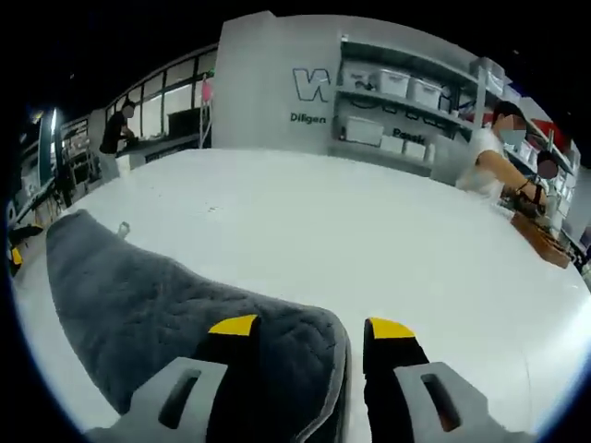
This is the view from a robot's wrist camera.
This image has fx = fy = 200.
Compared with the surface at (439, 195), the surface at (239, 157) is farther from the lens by 164mm.
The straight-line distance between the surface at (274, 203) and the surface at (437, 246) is 295mm.
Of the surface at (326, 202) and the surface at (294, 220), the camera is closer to the surface at (294, 220).
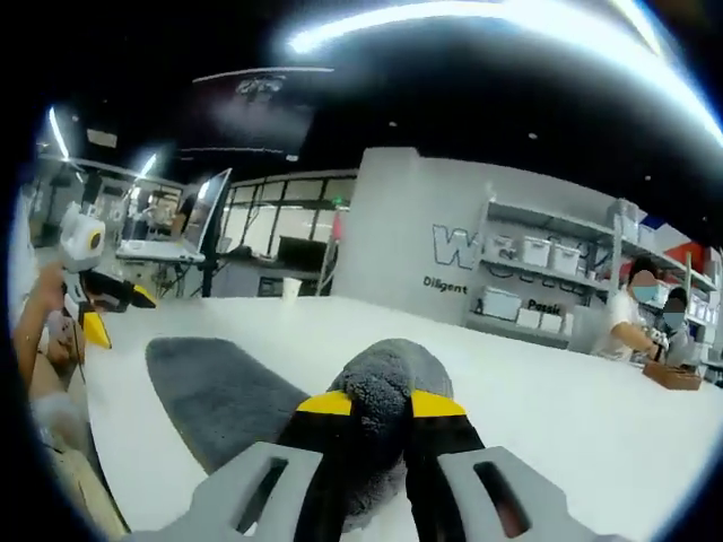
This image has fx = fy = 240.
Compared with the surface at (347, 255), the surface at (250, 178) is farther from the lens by 1536mm.
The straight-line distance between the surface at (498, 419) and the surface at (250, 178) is 5831mm.
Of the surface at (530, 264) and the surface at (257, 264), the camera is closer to the surface at (530, 264).
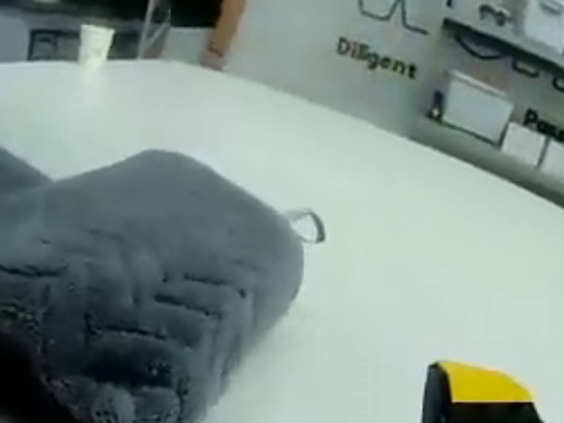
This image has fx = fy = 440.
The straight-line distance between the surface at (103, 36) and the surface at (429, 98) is 2038mm.
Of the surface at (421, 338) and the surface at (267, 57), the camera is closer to the surface at (421, 338).
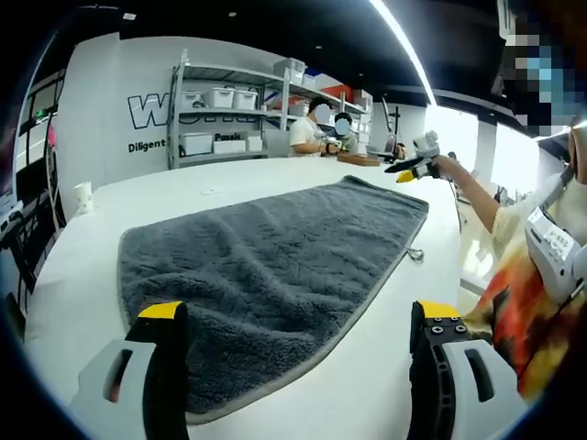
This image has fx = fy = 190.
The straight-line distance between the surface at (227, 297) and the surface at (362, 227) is 264mm.
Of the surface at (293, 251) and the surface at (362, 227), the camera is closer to the surface at (293, 251).
